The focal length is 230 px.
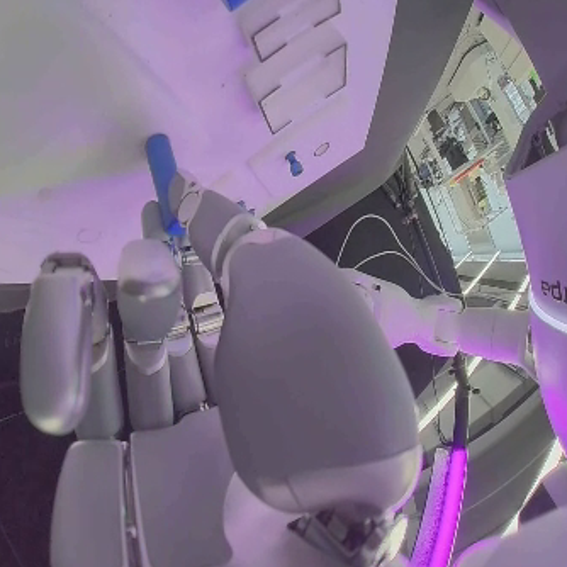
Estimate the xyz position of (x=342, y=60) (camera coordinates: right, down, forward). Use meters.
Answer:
(0.045, -0.120, 0.125)

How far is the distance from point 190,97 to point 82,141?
0.070m

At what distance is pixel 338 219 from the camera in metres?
0.771

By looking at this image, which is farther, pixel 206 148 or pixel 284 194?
pixel 284 194

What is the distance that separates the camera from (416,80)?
0.231 metres

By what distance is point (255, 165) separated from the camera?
220 millimetres

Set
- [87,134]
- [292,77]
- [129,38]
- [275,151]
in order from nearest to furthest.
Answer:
1. [129,38]
2. [87,134]
3. [292,77]
4. [275,151]

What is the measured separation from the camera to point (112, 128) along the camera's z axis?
95 mm

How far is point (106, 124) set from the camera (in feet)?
0.295

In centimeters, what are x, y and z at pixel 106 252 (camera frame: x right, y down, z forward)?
(-18.3, -2.5, 19.0)

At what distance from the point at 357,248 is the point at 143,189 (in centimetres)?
73.1

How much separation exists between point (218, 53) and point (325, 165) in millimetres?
239

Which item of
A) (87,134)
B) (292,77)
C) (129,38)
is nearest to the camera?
(129,38)

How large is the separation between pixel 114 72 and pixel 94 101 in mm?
17

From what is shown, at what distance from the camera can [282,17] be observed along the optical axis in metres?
0.089

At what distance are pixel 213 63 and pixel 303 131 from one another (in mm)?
122

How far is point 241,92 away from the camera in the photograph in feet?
0.436

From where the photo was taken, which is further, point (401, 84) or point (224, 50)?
point (401, 84)

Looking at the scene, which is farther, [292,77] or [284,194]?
[284,194]

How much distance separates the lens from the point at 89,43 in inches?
2.03

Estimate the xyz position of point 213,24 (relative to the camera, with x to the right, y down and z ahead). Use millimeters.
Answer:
(-31, -105, 82)

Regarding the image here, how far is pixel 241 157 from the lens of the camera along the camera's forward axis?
196mm

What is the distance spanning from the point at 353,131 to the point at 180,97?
0.769 feet
